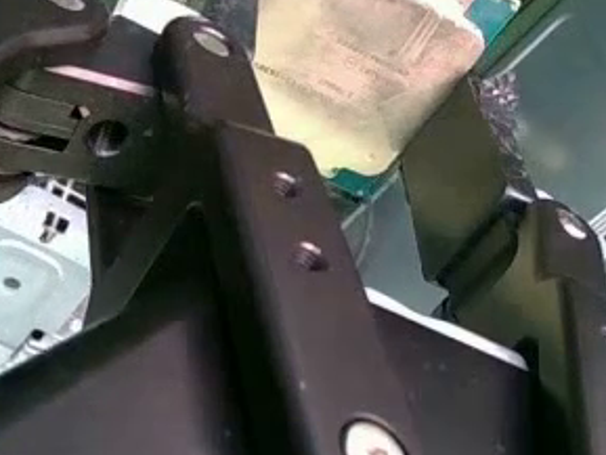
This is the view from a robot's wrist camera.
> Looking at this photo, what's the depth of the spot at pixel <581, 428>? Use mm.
81 millimeters from the camera.
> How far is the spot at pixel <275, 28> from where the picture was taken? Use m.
About 0.142 meters from the camera.
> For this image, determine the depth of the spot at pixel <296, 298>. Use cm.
The depth is 7.4 centimeters.
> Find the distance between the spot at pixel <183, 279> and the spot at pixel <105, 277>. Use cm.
It's about 2.5 centimeters.
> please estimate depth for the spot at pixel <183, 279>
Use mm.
82 millimeters.
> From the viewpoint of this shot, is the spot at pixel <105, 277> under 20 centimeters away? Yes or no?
Yes.
